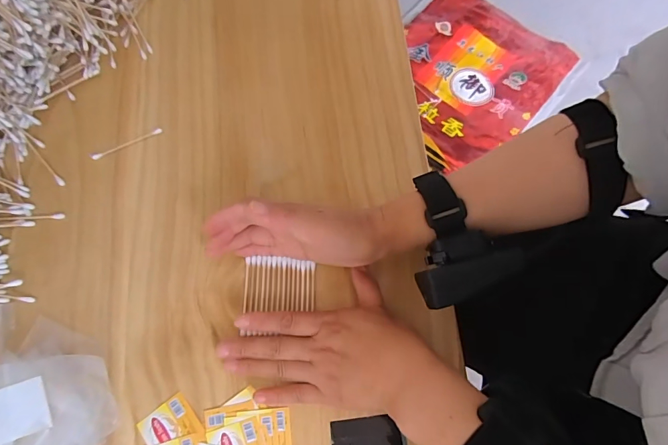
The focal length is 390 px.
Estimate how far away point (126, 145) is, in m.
0.380
